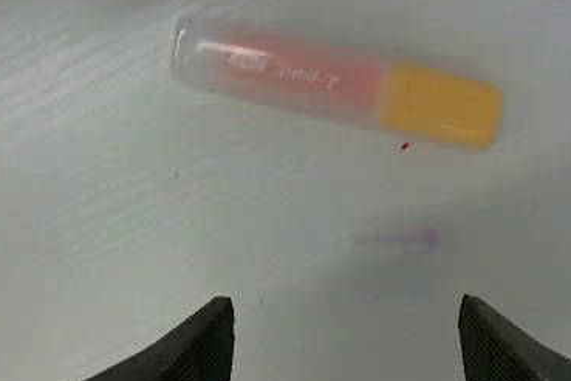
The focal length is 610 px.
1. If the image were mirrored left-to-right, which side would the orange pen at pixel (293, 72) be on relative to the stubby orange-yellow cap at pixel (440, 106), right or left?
Right.
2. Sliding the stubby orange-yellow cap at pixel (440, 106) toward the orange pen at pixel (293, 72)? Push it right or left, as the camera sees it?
Left.
